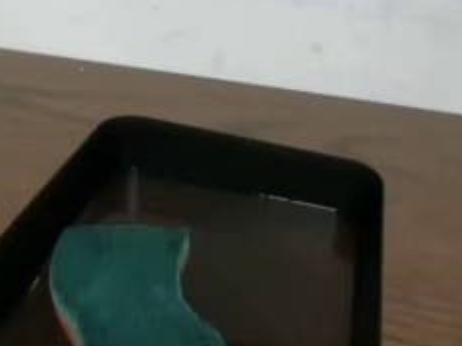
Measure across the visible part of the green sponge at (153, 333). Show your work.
Real size: about 6.5 cm
Endpoints: (70, 336), (217, 332)
Size in pixels = sqrt((217 - 70)^2 + (336 - 332)^2) = 147 px
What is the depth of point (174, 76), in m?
0.61
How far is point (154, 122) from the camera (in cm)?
44.1
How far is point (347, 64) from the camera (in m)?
0.59
